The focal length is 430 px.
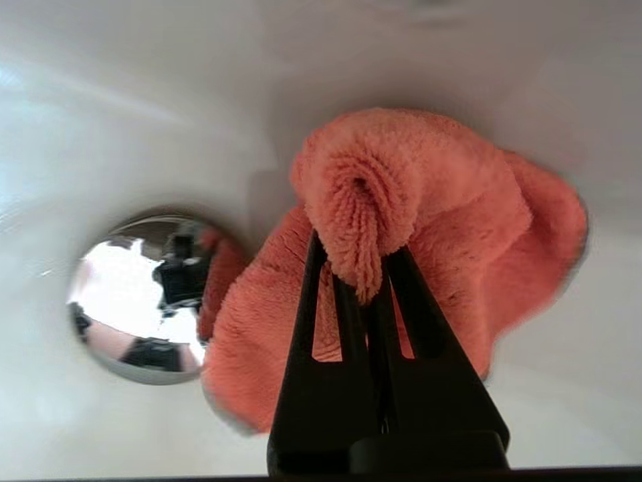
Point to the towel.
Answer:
[429, 221]

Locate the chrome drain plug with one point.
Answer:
(142, 301)

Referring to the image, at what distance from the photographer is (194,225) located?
0.525 feet

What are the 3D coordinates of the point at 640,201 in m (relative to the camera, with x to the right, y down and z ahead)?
(0.123, -0.015, 0.163)

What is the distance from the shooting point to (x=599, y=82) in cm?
14.8

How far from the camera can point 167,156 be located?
0.150 metres

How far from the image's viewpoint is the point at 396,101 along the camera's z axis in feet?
0.506

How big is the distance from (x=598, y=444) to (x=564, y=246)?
11.1 centimetres

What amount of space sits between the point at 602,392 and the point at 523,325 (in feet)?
0.169

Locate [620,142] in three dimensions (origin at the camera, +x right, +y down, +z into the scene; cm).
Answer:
(10.9, -3.6, 15.5)

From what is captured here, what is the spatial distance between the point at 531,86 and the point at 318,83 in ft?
0.246

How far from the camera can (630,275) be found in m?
0.177

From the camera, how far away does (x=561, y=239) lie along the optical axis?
16.0 cm

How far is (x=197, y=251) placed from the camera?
162 millimetres

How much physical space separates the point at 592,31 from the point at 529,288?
0.303 ft

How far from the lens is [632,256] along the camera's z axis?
0.173 m
